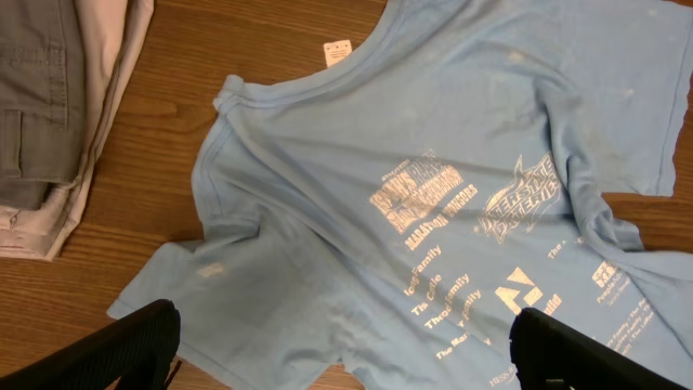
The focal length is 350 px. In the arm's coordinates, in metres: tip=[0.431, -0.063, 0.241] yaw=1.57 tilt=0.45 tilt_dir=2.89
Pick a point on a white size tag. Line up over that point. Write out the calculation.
White size tag: pixel (338, 49)
Going straight down, the gripper lands at: (316, 225)
Offset right in the image ≈ 0.020 m
Offset up in the image ≈ 0.168 m
Image right, in the arm's axes = (cos(yaw), sin(yaw)) = (cos(1.57), sin(1.57)) = (0.001, 1.000)
Image up, in the arm's axes = (-sin(yaw), cos(yaw)) = (-1.000, 0.001)
Move = offset right · image right + offset up · image up = 0.020 · (0.001, 1.000) + 0.168 · (-1.000, 0.001) = (-0.168, 0.020) m
Goal = tip + move = (0.431, -0.063) + (-0.168, 0.020) = (0.263, -0.043) m
Distance to move = √((-0.168)² + 0.020²) = 0.169 m
Lined up to begin with (within 0.02 m)? 0.169 ≥ 0.02, so no
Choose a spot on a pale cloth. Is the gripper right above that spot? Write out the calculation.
Pale cloth: pixel (114, 23)
Going straight down, the gripper lands at: (316, 225)
Offset right in the image ≈ -0.165 m
Offset up in the image ≈ 0.167 m
Image right, in the arm's axes = (cos(yaw), sin(yaw)) = (cos(1.57), sin(1.57)) = (0.001, 1.000)
Image up, in the arm's axes = (-sin(yaw), cos(yaw)) = (-1.000, 0.001)
Move = offset right · image right + offset up · image up = -0.165 · (0.001, 1.000) + 0.167 · (-1.000, 0.001) = (-0.167, -0.165) m
Goal = tip + move = (0.431, -0.063) + (-0.167, -0.165) = (0.264, -0.228) m
Distance to move = √((-0.167)² + (-0.165)²) = 0.235 m
Lined up (within 0.02 m)? 0.235 ≥ 0.02, so no
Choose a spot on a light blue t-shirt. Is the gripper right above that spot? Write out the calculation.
Light blue t-shirt: pixel (405, 172)
Going straight down, the gripper lands at: (316, 225)
Offset right in the image ≈ 0.086 m
Offset up in the image ≈ 0.052 m
Image right, in the arm's axes = (cos(yaw), sin(yaw)) = (cos(1.57), sin(1.57)) = (0.001, 1.000)
Image up, in the arm's axes = (-sin(yaw), cos(yaw)) = (-1.000, 0.001)
Move = offset right · image right + offset up · image up = 0.086 · (0.001, 1.000) + 0.052 · (-1.000, 0.001) = (-0.052, 0.086) m
Goal = tip + move = (0.431, -0.063) + (-0.052, 0.086) = (0.379, 0.023) m
Distance to move = √((-0.052)² + 0.086²) = 0.100 m
Lined up (within 0.02 m)? 0.100 ≥ 0.02, so no
